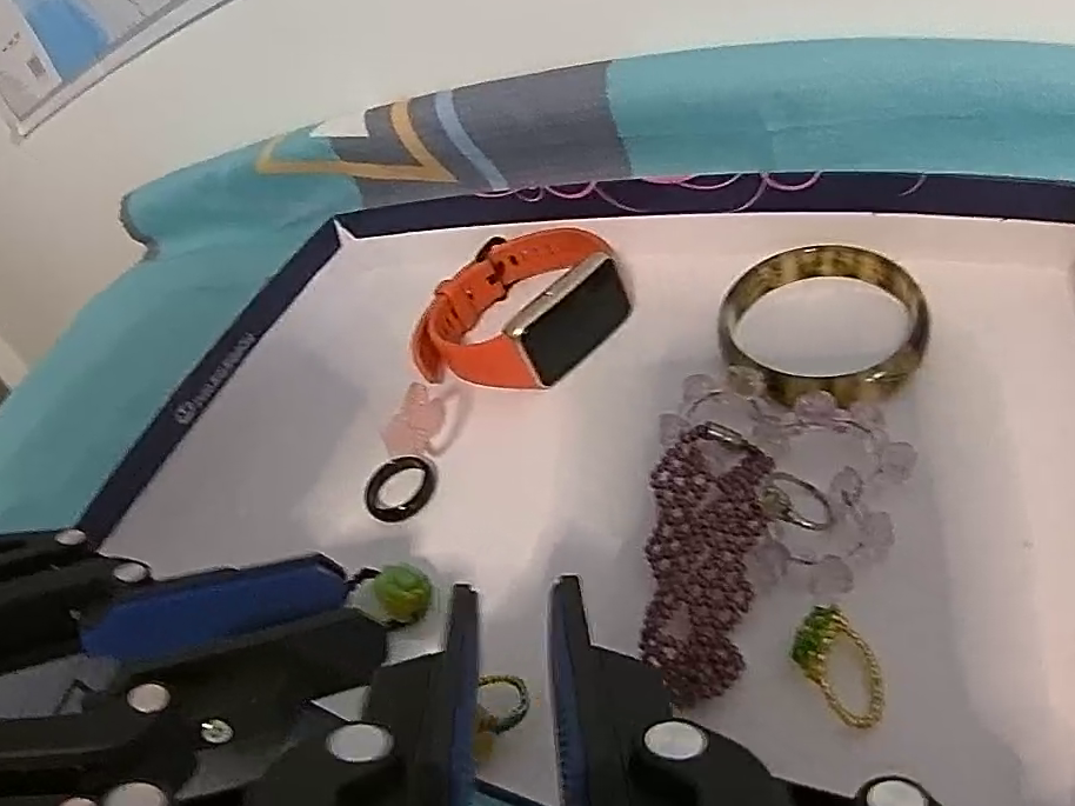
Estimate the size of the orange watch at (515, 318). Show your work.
Actual size: about 6.7 cm
Opposite edges: (453, 373), (604, 240)
Apparent size = sqrt((604 - 453)^2 + (373 - 240)^2) = 201 px
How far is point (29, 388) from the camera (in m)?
0.413
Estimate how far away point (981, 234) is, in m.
0.174
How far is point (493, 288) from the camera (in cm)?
25.4
